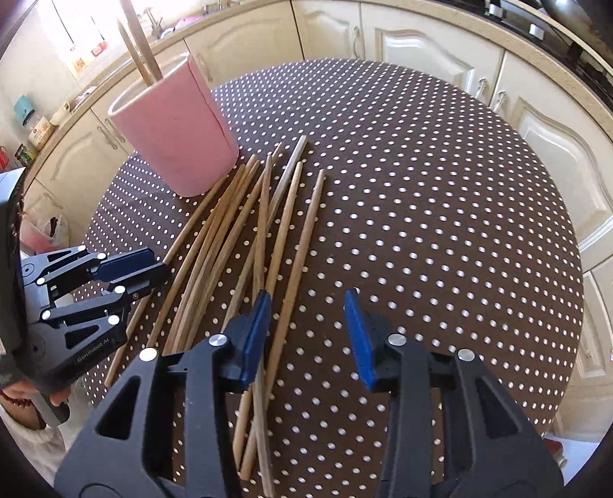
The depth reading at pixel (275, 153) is 7.6in.
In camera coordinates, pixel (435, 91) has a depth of 8.1in.
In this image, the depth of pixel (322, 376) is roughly 4.9in.
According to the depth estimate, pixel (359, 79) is 9.2in from the camera.
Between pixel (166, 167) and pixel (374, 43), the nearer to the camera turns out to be pixel (166, 167).
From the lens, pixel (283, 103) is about 9.1in away.
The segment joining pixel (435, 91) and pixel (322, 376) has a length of 12.1in.
